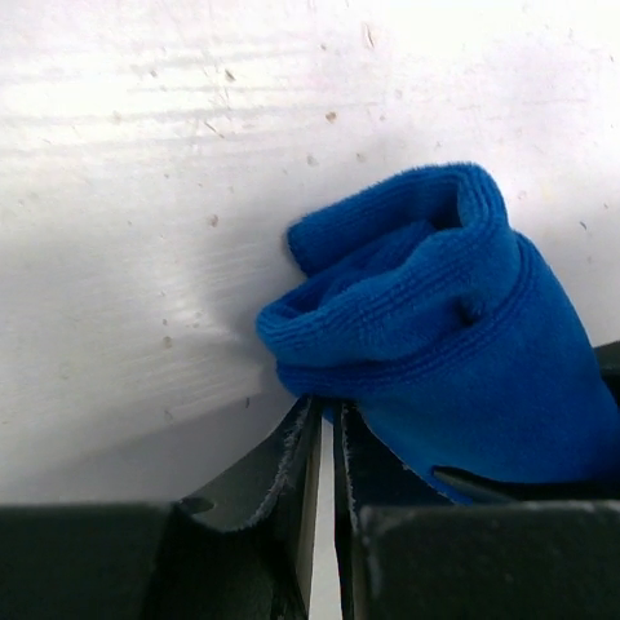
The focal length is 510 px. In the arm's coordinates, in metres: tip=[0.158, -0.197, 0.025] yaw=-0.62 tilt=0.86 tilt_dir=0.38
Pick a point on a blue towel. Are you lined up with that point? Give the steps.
Blue towel: pixel (430, 317)
Spot straight below the gripper: (299, 381)
Gap right in the picture ≈ 0.010 m
Gap up in the picture ≈ 0.028 m
Picture right, in the arm's axes = (cos(yaw), sin(yaw)) = (cos(-0.62), sin(-0.62)) = (0.814, -0.581)
Picture up, in the arm's axes = (-sin(yaw), cos(yaw)) = (0.581, 0.814)
Move = gap right × picture right + gap up × picture up = 0.010 × (0.814, -0.581) + 0.028 × (0.581, 0.814) = (0.024, 0.017) m
New position = tip + move = (0.158, -0.197) + (0.024, 0.017) = (0.182, -0.180) m
Distance to move = √(0.024² + 0.017²) = 0.029 m
Lined up (within 0.02 m)? 0.029 ≥ 0.02, so no
